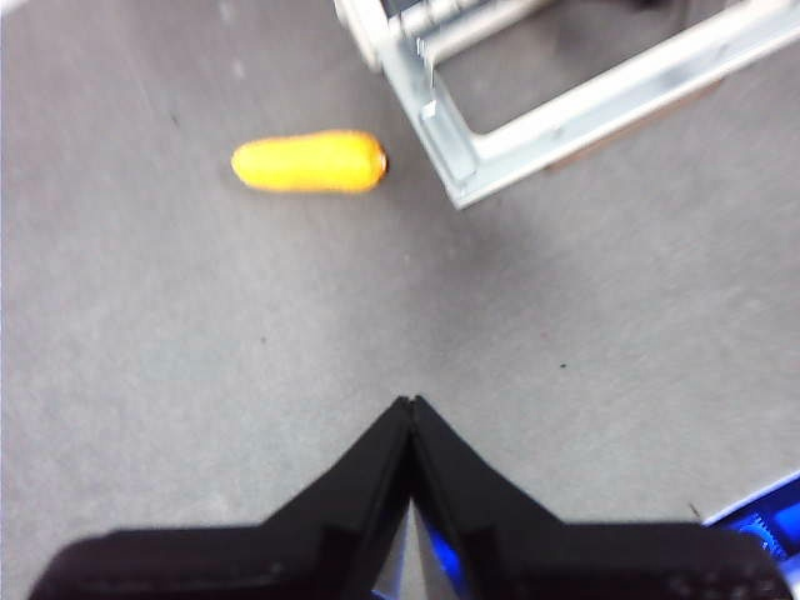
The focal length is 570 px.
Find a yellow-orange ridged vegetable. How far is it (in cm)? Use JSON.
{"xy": [309, 163], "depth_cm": 45.4}
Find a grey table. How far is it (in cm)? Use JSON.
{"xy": [186, 350], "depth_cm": 47.8}
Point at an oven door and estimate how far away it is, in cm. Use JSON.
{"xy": [589, 111], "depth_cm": 39.7}
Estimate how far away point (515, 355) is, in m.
0.411
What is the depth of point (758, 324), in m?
0.377
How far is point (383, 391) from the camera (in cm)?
42.8
